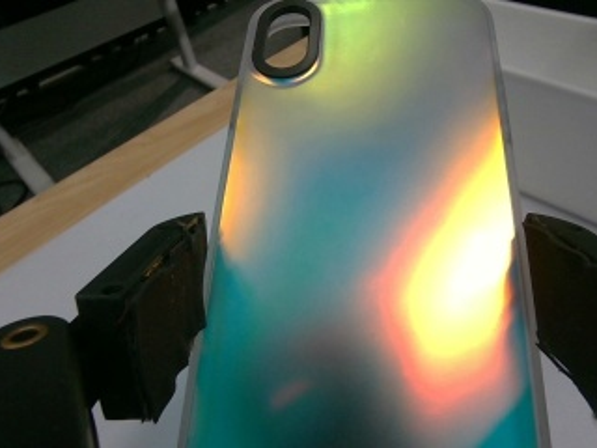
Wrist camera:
farther target (the shiny phone case @ (368, 232), the spot at pixel (62, 99)):
the spot at pixel (62, 99)
estimated 3D distance, the shiny phone case @ (368, 232) to the spot at pixel (571, 148):
22.9 cm
distance from camera to the spot at pixel (547, 191):
27.5 cm
